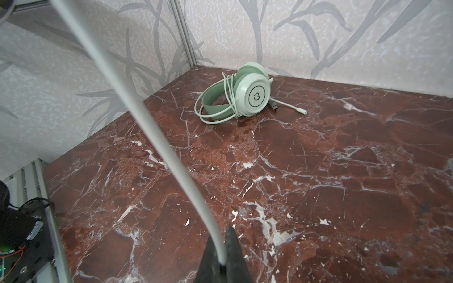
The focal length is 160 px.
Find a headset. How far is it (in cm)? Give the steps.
Position in the image: (247, 94)
Endpoints: (245, 63), (251, 115)
Apparent size = sqrt((251 - 245)**2 + (115 - 63)**2) = 52 px
True size ~ 14.1 cm
Depth = focal length * true size / apparent size = 160 * 14.1 / 52 = 43.4 cm
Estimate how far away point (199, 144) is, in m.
0.422
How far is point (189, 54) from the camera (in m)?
0.826
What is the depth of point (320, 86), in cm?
47.4
